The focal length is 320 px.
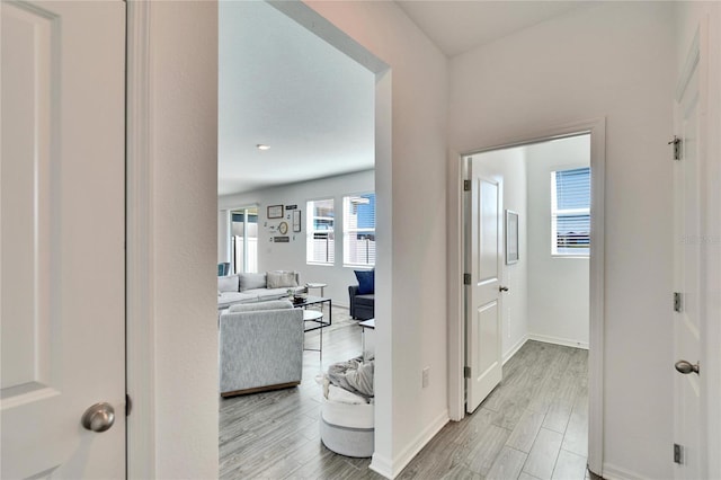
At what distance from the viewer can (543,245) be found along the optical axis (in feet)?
13.6

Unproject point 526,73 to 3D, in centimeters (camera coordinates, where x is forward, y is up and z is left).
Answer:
(209, 110, -110)

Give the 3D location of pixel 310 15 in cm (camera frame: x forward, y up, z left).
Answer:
(137, 97, 22)

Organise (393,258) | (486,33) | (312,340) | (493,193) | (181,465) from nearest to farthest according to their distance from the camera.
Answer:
(181,465) < (393,258) < (486,33) < (493,193) < (312,340)

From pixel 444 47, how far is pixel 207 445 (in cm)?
264

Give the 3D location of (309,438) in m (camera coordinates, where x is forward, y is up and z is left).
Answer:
(2.13, -1.34, 0.34)

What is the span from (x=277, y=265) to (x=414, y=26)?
21.1ft

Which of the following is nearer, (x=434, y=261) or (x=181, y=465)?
(x=181, y=465)

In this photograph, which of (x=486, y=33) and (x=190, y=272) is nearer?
(x=190, y=272)

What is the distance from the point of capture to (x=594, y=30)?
6.13 feet

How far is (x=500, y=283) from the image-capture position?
293 centimetres

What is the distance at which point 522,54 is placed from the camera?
212 cm

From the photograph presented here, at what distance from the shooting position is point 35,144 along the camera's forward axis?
28.3 inches

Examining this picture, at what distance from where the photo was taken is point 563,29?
77.5 inches

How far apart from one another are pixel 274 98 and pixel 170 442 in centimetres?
281

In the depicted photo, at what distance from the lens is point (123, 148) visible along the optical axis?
33.0 inches

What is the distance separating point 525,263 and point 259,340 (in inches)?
136

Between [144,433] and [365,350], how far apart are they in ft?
5.91

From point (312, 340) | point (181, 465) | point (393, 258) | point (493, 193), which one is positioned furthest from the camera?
point (312, 340)

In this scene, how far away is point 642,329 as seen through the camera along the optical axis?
1713 mm

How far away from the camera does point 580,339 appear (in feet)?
12.6

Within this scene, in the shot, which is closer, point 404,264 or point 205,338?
point 205,338

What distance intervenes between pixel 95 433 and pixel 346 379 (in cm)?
153
